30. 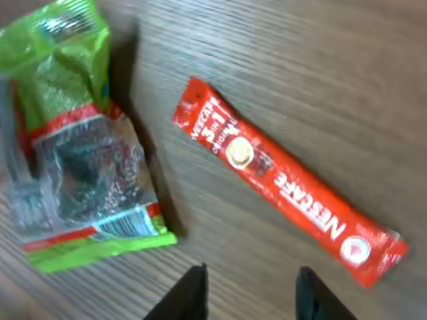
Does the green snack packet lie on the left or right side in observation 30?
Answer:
left
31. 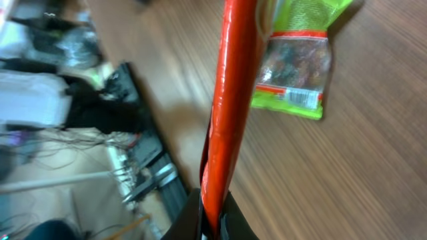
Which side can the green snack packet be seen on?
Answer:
right
